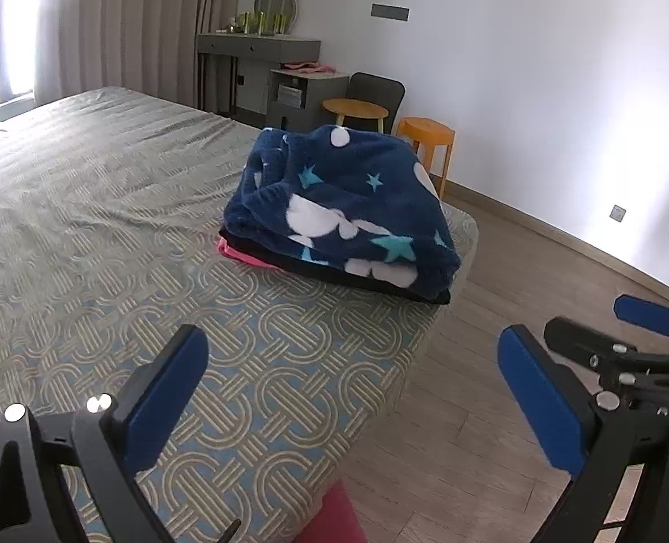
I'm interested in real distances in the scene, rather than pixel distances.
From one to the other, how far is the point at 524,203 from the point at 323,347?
1801mm

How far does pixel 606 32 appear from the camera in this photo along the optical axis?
3.384 ft

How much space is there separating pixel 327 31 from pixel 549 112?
148.0 centimetres

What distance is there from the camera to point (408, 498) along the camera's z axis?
69.5 centimetres

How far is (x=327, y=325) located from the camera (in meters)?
0.40

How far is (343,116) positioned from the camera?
5.920ft

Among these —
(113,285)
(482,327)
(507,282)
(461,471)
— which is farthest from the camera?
(507,282)

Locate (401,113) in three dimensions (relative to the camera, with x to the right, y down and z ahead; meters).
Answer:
(0.397, -0.938, 1.924)

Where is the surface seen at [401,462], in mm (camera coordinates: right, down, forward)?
(158, 479, 769)

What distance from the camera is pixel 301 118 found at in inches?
77.26

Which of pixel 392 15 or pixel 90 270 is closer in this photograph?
pixel 90 270

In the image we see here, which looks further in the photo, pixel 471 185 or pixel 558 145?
pixel 471 185

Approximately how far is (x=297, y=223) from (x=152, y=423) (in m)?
0.31

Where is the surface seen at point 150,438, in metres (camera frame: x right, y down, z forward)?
(-0.048, 0.044, 0.075)

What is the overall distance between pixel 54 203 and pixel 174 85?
213.7 centimetres

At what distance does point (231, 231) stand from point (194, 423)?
0.765 feet

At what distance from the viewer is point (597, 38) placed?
42.56 inches

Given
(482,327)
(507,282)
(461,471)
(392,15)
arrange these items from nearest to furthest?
(461,471), (482,327), (507,282), (392,15)

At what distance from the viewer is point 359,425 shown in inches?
12.56

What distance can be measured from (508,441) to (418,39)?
1.98 m

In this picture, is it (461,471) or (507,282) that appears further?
(507,282)

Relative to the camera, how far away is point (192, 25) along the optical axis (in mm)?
1966

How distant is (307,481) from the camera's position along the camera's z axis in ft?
0.89
